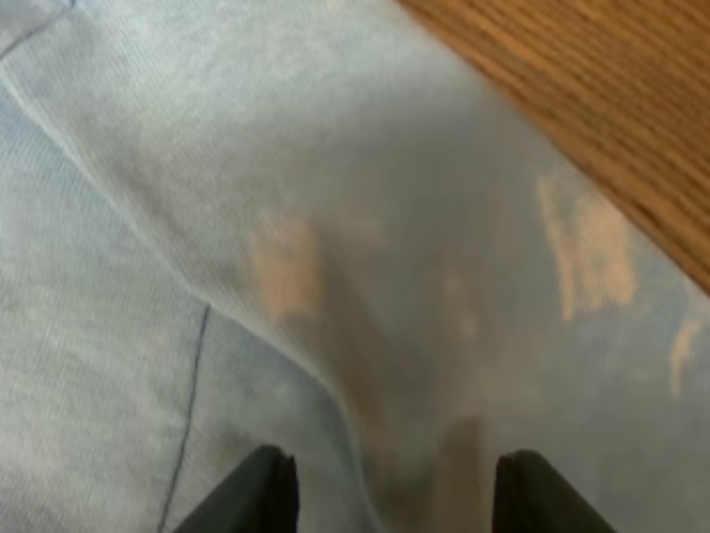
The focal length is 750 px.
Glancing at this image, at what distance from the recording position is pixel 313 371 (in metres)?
0.119

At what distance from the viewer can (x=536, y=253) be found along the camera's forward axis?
0.122 metres

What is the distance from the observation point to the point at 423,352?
12.1 centimetres

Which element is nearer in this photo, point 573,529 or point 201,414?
point 573,529

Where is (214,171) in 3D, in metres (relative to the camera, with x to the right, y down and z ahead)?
(-0.022, -0.015, 0.119)

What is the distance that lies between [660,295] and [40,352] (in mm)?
101

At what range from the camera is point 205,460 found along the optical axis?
4.75 inches

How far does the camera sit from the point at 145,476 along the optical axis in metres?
0.120

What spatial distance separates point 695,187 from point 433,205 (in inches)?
1.86

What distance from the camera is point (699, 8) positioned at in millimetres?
127

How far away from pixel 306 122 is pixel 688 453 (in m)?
0.083

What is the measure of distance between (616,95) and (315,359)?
0.069 m

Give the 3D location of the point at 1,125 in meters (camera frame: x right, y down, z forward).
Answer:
(-0.057, -0.023, 0.121)

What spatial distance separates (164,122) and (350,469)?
0.062 metres

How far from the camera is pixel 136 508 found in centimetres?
12.0

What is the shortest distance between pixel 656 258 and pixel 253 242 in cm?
6.7

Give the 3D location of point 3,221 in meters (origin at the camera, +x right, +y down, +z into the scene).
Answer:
(-0.056, -0.007, 0.121)

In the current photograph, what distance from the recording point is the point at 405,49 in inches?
4.75

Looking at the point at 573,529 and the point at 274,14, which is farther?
the point at 274,14

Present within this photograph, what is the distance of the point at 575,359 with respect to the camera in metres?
0.123
